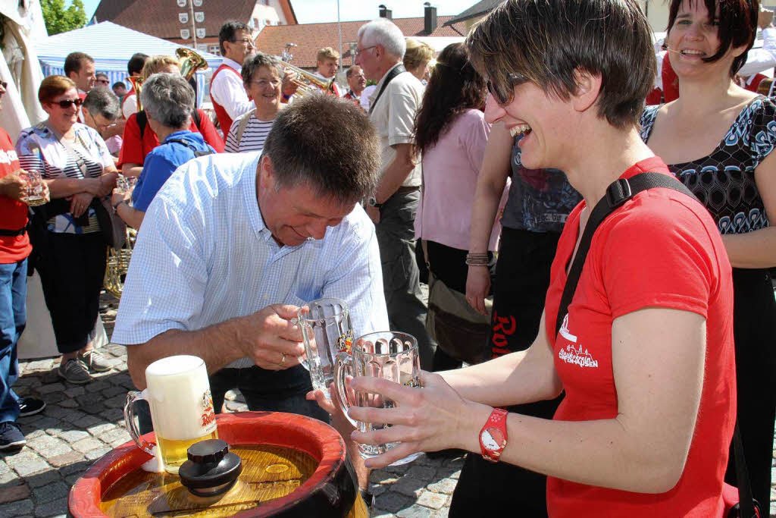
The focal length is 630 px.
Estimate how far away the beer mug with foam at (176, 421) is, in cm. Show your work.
Endpoints: (171, 356), (172, 473)
Actual size ≈ 25.7 cm
Size in the image = √((172 − 171)² + (473 − 356)²) = 117 px
Distance = focal length × actual size / size in the image = 630 × 25.7 / 117 = 138.4 cm
